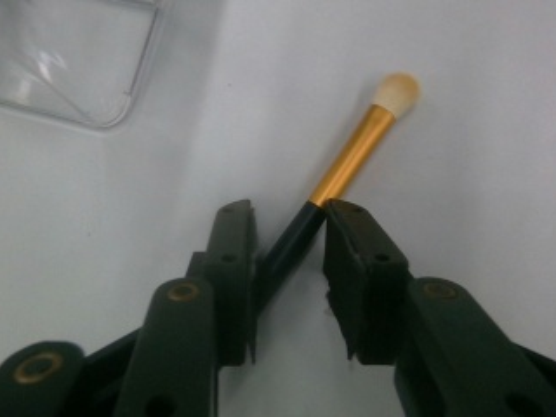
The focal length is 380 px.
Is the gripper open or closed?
It's open.
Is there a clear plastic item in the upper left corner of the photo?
Yes, there is.
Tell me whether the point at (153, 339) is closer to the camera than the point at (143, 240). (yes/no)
yes
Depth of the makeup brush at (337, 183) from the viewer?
11.4 centimetres
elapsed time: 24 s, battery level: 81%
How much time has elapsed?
24 seconds
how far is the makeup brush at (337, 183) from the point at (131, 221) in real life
6.3 centimetres
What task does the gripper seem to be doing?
It seems to be picking up a small brush from a white surface.
